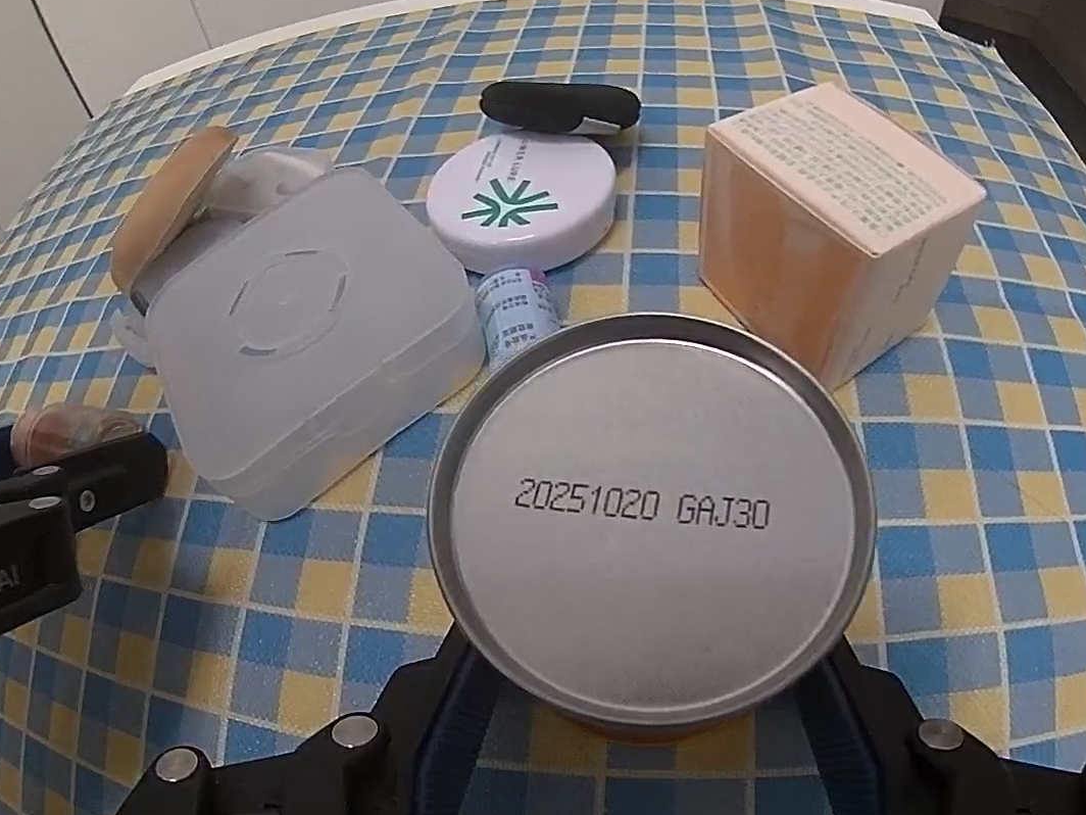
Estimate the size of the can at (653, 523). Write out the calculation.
True span ≈ 5.5 cm
Edge pixels: (518, 357), (787, 686)
Span in the image = √((787 - 518)² + (686 - 357)²) = 425 px
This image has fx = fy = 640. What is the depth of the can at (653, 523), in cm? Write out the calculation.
Distance from the camera = focal length · true span / span in the image = 640 · 5.5 / 425 = 8.3 cm
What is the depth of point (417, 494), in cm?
14.3
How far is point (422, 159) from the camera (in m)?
0.201
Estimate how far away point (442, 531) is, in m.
0.077
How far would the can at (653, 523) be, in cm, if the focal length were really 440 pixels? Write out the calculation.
Distance from the camera = focal length · true span / span in the image = 440 · 5.5 / 425 = 5.7 cm
